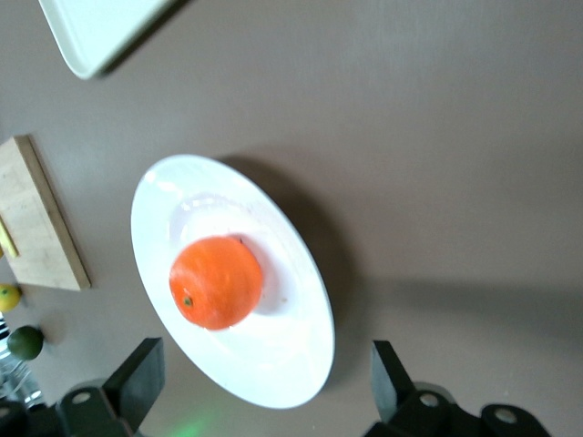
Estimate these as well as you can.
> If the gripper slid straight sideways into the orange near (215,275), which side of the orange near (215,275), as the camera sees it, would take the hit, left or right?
right
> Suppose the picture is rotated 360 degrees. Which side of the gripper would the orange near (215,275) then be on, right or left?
left
